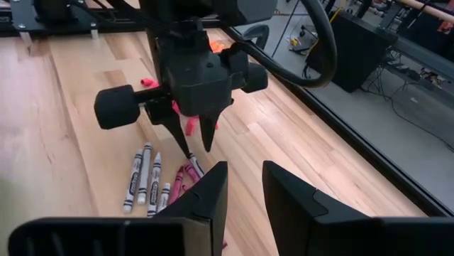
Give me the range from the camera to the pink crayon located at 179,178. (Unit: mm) 275
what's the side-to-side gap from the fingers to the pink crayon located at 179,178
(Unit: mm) left by 66
